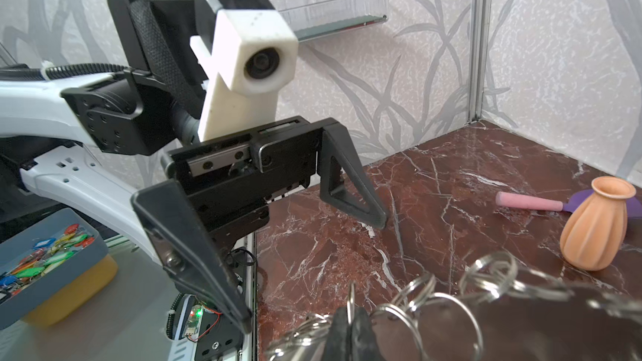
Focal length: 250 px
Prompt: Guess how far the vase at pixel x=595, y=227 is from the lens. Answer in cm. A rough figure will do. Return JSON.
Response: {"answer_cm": 32}

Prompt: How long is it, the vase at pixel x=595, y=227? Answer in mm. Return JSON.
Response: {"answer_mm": 127}

